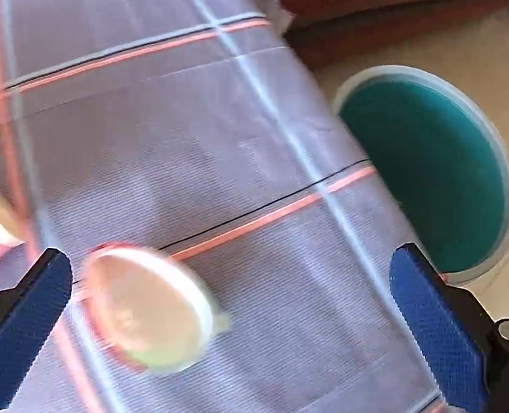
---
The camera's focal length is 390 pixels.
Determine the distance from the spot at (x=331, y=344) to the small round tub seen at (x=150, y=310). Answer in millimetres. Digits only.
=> 101
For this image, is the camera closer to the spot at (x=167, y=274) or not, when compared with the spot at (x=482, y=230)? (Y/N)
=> Y
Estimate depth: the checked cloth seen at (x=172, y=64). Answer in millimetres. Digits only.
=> 260
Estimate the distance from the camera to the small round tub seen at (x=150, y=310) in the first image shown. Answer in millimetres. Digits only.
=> 180
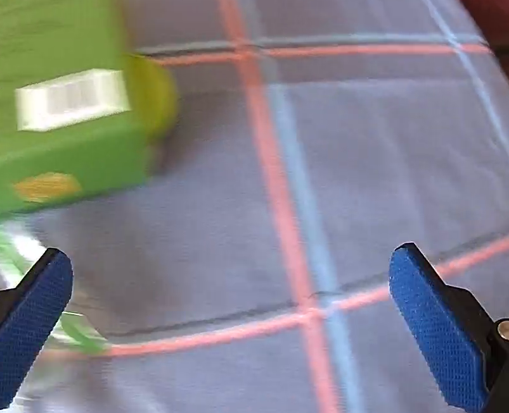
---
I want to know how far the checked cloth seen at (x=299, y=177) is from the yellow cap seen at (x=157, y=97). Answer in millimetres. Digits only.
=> 83
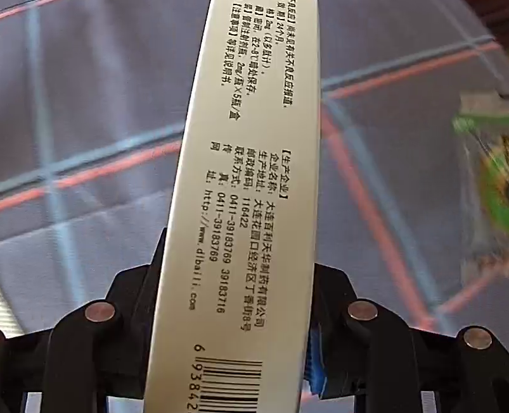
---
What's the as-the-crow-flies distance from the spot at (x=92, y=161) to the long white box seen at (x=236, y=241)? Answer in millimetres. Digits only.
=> 155
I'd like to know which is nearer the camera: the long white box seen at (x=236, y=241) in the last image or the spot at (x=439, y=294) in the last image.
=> long white box seen at (x=236, y=241) in the last image
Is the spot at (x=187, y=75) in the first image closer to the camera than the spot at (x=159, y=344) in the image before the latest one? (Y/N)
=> N
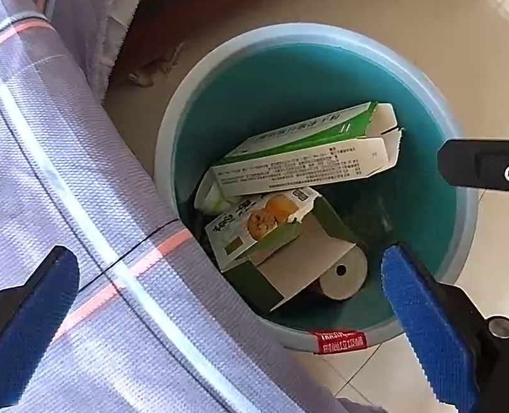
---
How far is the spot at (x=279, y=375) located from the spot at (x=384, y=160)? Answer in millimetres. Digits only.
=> 182
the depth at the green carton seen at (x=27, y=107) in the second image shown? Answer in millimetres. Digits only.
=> 119
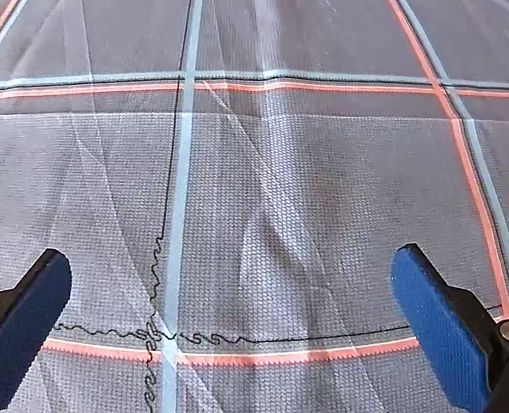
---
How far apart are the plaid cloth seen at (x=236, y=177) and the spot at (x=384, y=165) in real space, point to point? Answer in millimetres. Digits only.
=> 80
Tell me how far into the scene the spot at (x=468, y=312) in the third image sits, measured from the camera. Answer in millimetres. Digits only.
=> 202
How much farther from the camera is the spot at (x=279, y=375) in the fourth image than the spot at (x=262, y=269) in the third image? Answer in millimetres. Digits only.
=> 76
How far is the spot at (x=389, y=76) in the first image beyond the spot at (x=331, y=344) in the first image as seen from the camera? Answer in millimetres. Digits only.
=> 169
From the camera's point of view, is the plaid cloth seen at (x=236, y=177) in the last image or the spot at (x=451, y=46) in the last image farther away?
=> spot at (x=451, y=46) in the last image
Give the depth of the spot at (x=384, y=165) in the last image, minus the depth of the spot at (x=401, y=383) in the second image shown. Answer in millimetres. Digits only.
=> 29
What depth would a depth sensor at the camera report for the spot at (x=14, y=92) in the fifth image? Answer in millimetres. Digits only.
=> 214
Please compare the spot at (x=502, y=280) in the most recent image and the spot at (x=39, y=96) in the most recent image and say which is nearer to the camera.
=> spot at (x=502, y=280) in the most recent image
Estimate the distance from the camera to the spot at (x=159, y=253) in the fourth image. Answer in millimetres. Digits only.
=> 159
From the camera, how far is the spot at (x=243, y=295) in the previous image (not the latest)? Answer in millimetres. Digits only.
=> 305
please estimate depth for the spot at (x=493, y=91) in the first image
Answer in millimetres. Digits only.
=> 1100
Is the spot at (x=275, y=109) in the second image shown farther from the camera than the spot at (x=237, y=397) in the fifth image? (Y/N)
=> Y
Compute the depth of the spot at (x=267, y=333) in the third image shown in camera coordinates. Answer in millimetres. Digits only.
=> 77
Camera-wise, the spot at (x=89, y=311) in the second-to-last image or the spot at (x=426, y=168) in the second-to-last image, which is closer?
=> spot at (x=89, y=311) in the second-to-last image
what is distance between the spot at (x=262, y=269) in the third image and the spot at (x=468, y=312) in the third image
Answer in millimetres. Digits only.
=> 183
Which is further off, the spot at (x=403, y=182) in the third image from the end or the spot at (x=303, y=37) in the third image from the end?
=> spot at (x=403, y=182) in the third image from the end
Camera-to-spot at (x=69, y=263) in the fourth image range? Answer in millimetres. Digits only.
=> 104
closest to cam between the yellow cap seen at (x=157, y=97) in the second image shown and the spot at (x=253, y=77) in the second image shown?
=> yellow cap seen at (x=157, y=97) in the second image shown
